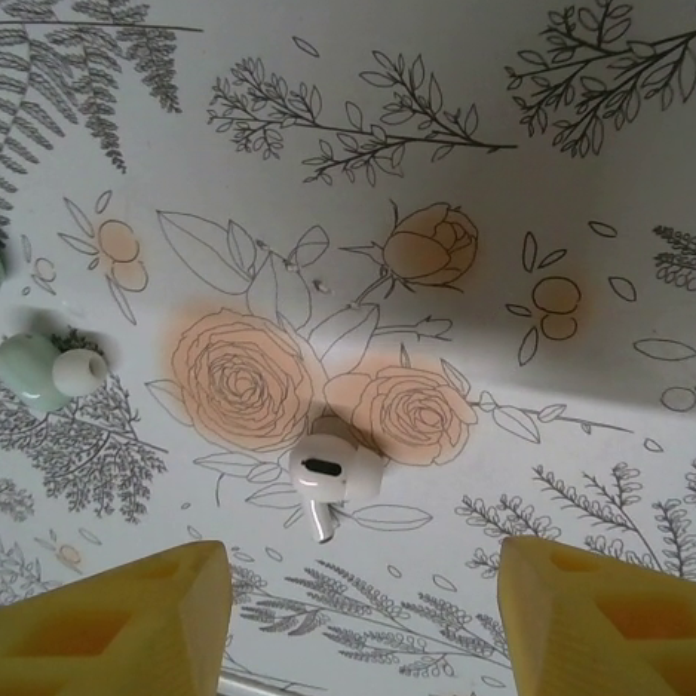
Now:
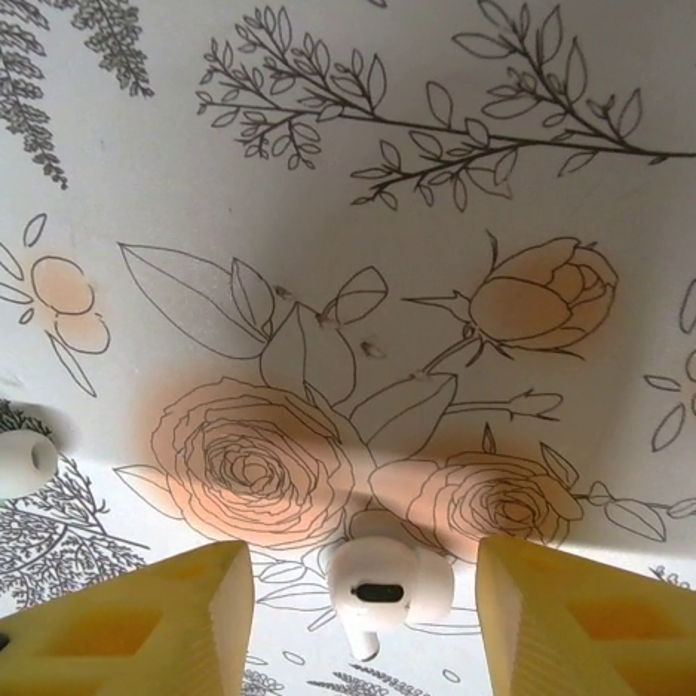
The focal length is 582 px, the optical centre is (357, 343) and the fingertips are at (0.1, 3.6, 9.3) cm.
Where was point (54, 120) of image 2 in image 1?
[120, 129]
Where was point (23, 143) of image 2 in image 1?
[100, 143]
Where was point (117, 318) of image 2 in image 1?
[153, 264]
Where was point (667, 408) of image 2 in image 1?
[524, 330]
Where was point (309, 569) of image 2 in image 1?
[283, 469]
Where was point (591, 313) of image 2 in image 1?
[463, 257]
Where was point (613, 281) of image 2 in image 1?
[475, 233]
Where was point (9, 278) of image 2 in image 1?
[84, 236]
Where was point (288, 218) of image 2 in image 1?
[264, 192]
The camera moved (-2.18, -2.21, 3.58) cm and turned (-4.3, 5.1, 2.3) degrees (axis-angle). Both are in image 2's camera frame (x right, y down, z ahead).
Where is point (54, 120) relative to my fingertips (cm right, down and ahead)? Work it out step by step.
Match in image 1: (120, 129)
Lens distortion: too large to triangulate
Depth ≈ 7.8 cm
Right of the camera = (x - centre x) × depth / focal length = (54 - 357) × 7.8 / 582 = -4.1 cm
Down from the camera = (y - centre y) × depth / focal length = (120 - 343) × 7.8 / 582 = -3.0 cm
Offset = (right, down, depth) - fingertips = (-4.1, -3.0, 7.8) - (0.1, 3.6, 9.3) = (-4.2, -6.6, -1.5) cm
If I closed now, would that point be between the fingertips? no
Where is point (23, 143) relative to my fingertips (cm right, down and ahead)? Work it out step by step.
Match in image 1: (100, 143)
Lens distortion: small
Corrected for the turn = (100, 143) rotated by (4.3, -5.1, -2.3) degrees = (17, 95)
Parallax in y = 95 - 143 = -48 px
Pixels from centre = 95 - 343 = -248 px
Depth = (focal length × move down - pixels from centre × move ahead) / parallax = (582 × (-2.21) - (-248) × 3.58) / (-48) = (-1286.22 - (-887.84)) / (-48) = -398.38 / (-48) = 8.3 cm
Right of the camera = (x - centre x) × depth / focal length = (23 - 357) × 8.3 / 582 = -4.8 cm
Down from the camera = (y - centre y) × depth / focal length = (143 - 343) × 8.3 / 582 = -2.9 cm
Offset = (right, down, depth) - fingertips = (-4.8, -2.9, 8.3) - (0.1, 3.6, 9.3) = (-4.9, -6.5, -1.0) cm
If I closed now, would that point be between the fingertips? no
